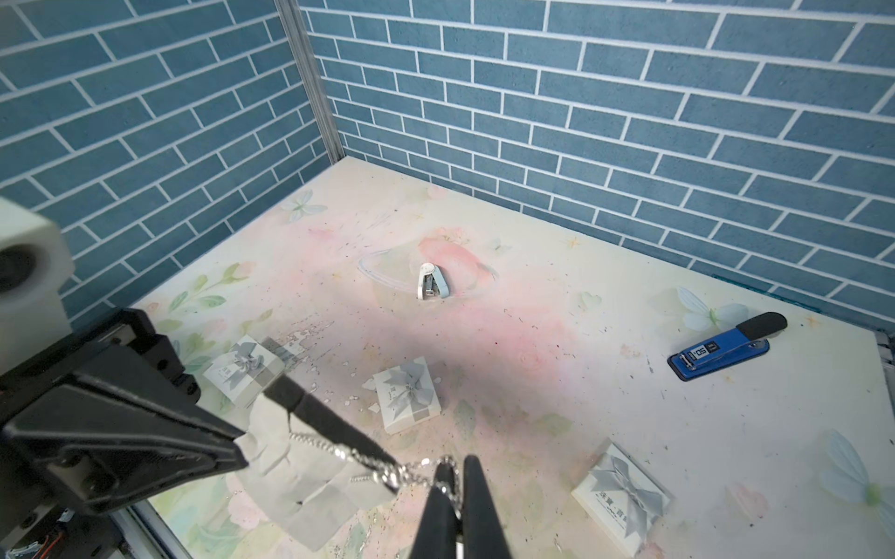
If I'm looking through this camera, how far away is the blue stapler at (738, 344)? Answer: ~43.8 cm
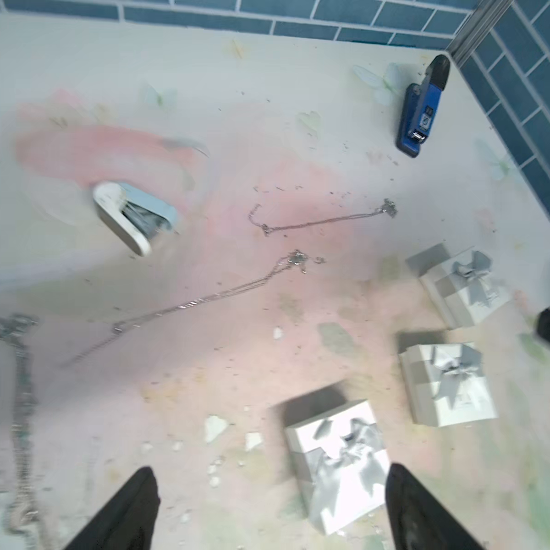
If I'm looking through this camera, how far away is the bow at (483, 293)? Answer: ~35.5 cm
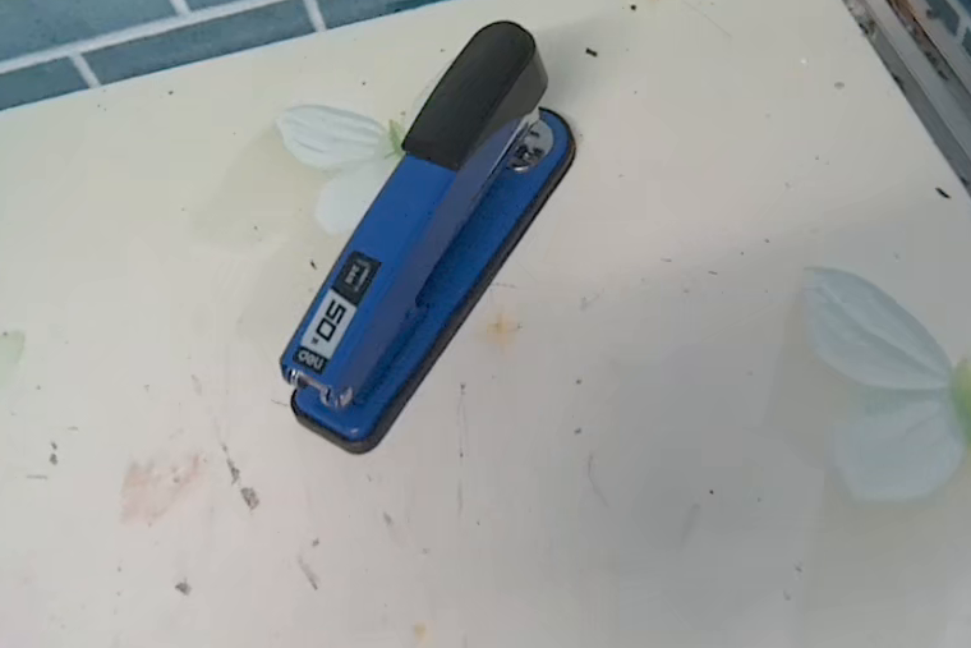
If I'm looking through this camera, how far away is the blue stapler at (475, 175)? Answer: ~31.8 cm
